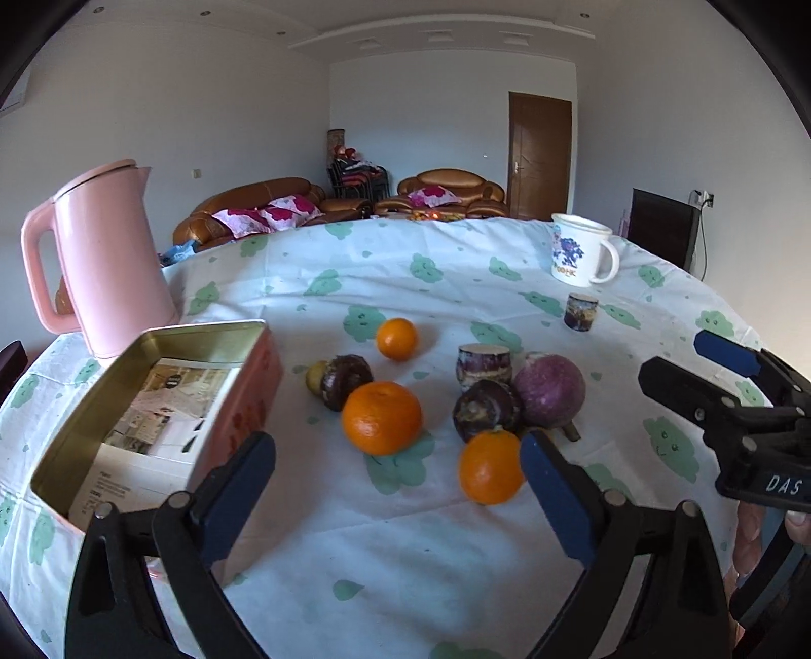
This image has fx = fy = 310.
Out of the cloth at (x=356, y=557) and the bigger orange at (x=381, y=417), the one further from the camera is the bigger orange.
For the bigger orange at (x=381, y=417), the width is 4.6 centimetres.
